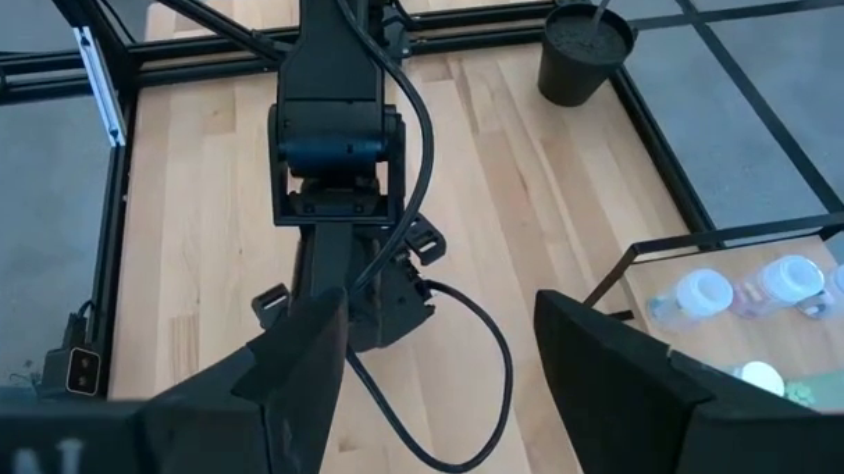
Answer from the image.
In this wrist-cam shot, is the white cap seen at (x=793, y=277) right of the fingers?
Yes
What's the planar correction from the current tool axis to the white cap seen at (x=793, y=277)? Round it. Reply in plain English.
Go 28 cm to the right and 9 cm down.
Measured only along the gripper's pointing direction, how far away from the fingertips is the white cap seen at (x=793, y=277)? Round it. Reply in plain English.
Roughly 20 cm.
